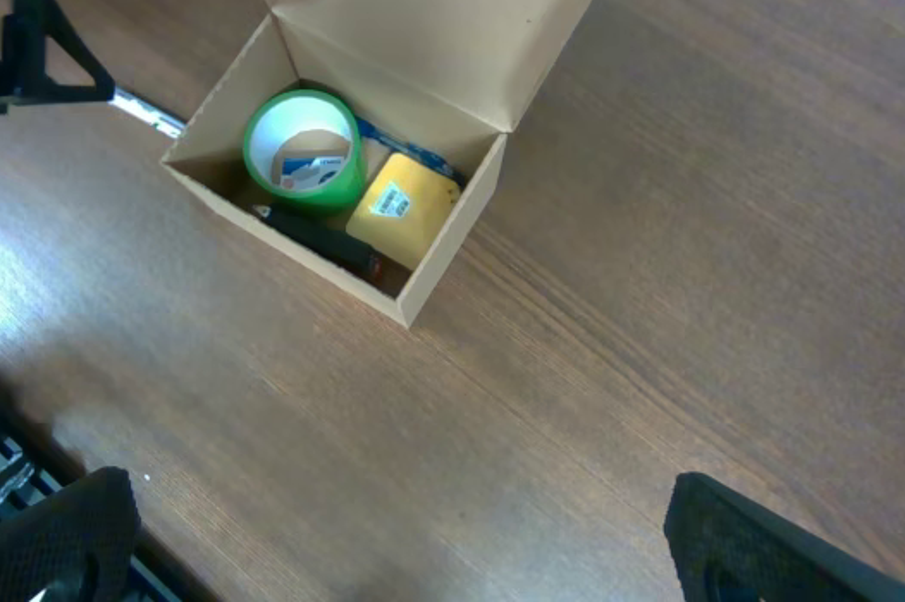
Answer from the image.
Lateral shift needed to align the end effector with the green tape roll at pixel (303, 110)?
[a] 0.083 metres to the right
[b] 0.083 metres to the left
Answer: [b]
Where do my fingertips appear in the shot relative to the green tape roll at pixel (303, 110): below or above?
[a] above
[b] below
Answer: [b]
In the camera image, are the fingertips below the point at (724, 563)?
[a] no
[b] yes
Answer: [a]
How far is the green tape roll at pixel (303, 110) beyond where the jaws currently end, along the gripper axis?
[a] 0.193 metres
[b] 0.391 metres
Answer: [b]
